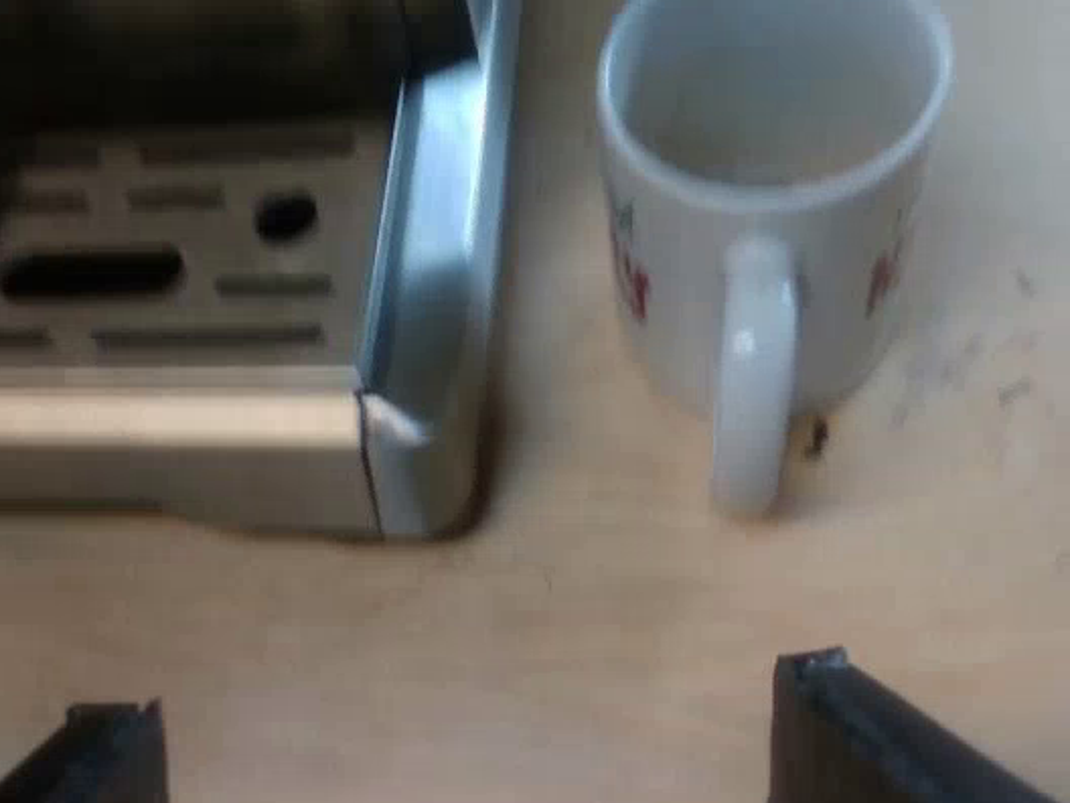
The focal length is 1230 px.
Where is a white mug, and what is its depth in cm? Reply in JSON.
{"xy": [771, 108], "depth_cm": 34.2}
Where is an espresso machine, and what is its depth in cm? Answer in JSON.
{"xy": [126, 244], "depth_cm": 35.5}
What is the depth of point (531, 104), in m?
0.43
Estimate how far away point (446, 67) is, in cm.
36.6
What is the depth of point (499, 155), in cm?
37.6
